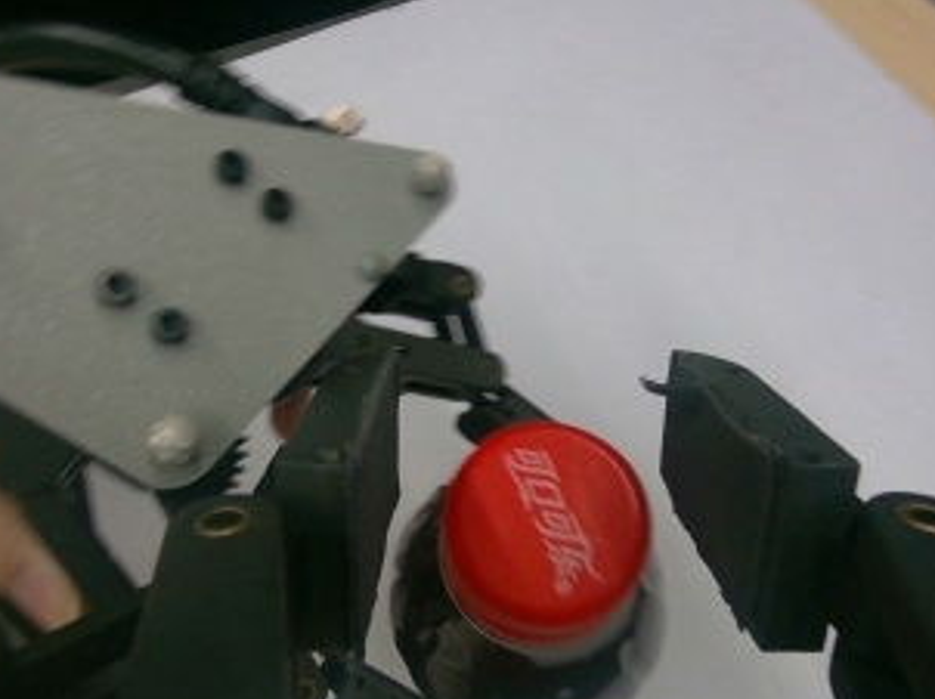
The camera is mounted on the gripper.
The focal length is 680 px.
> Determine whether the single round red cap is narrower than 6 centimeters.
Yes
> From where this photo was taken, how far away is the single round red cap in cm? Roughly is fine.
8 centimeters
